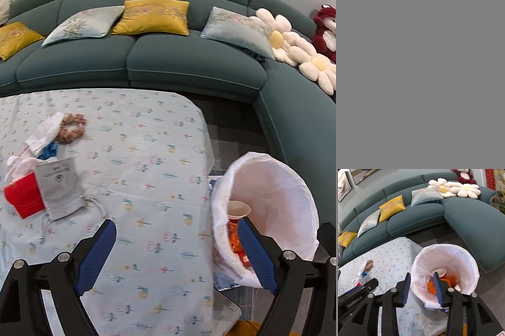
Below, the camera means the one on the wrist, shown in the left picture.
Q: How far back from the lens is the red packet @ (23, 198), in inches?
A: 8.8 inches
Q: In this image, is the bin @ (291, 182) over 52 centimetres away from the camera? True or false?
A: false
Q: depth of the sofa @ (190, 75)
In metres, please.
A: 0.750 metres
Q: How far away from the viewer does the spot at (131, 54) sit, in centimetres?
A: 69.9 centimetres
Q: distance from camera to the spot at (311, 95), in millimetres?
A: 676 millimetres
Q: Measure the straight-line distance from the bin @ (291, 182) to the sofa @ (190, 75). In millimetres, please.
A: 652 millimetres
